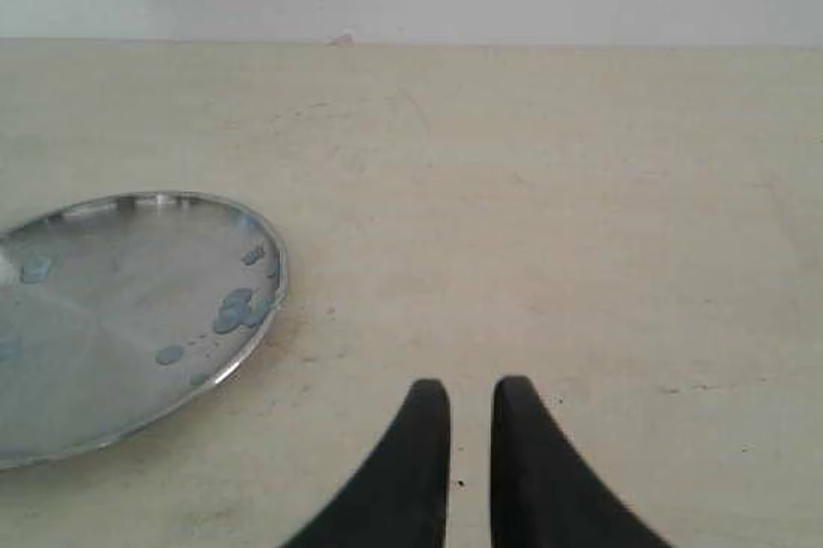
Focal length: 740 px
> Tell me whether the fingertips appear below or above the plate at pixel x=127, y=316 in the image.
below
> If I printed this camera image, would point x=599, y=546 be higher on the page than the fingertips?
no
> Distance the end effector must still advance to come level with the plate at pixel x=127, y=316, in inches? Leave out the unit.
10.0
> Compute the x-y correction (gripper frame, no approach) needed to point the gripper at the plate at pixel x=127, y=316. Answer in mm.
182 to the left, then 107 down
